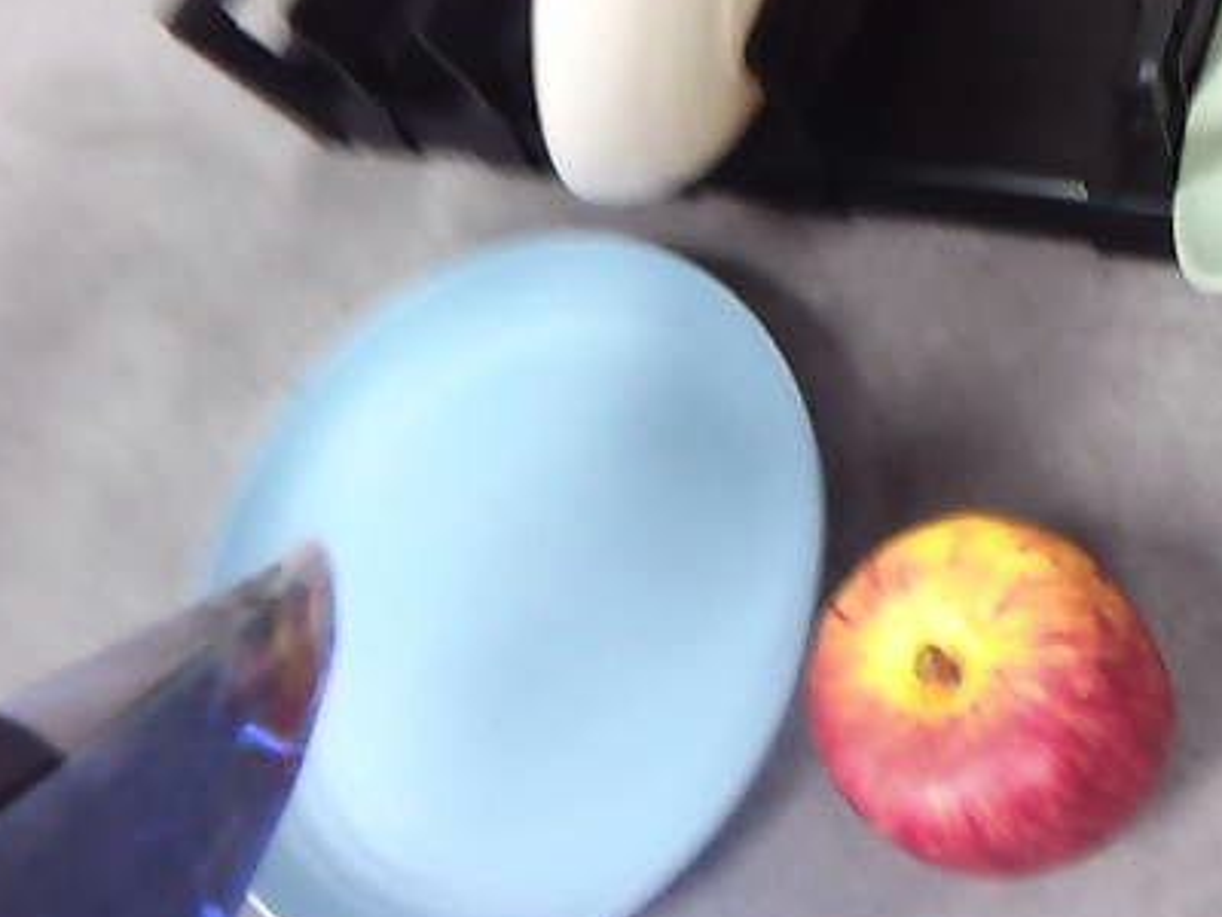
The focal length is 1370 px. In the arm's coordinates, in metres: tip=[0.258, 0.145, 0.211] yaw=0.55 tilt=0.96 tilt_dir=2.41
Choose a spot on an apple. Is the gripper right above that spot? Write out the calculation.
Apple: at (988, 680)
Going straight down, the gripper lands at: (1167, 899)
Offset right in the picture ≈ -0.021 m
Offset up in the picture ≈ 0.031 m
Picture right, in the arm's axes = (cos(yaw), sin(yaw)) = (cos(0.55), sin(0.55)) = (0.853, 0.523)
Picture up, in the arm's axes = (-sin(yaw), cos(yaw)) = (-0.523, 0.853)
Move = offset right × picture right + offset up × picture up = -0.021 × (0.853, 0.523) + 0.031 × (-0.523, 0.853) = (-0.034, 0.015) m
Goal = tip + move = (0.258, 0.145) + (-0.034, 0.015) = (0.224, 0.160) m
Length of the move = √((-0.034)² + 0.015²) = 0.037 m
Lined up (within 0.02 m)? 0.037 ≥ 0.02, so no
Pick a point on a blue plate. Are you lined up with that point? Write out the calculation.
Blue plate: at (554, 466)
Going straight down, the gripper lands at: (1167, 899)
Offset right in the picture ≈ -0.164 m
Offset up in the picture ≈ 0.125 m
Picture right, in the arm's axes = (cos(yaw), sin(yaw)) = (cos(0.55), sin(0.55)) = (0.853, 0.523)
Picture up, in the arm's axes = (-sin(yaw), cos(yaw)) = (-0.523, 0.853)
Move = offset right × picture right + offset up × picture up = -0.164 × (0.853, 0.523) + 0.125 × (-0.523, 0.853) = (-0.205, 0.021) m
Goal = tip + move = (0.258, 0.145) + (-0.205, 0.021) = (0.053, 0.166) m
Length of the move = √((-0.205)² + 0.021²) = 0.206 m
Lined up (within 0.02 m)? 0.206 ≥ 0.02, so no
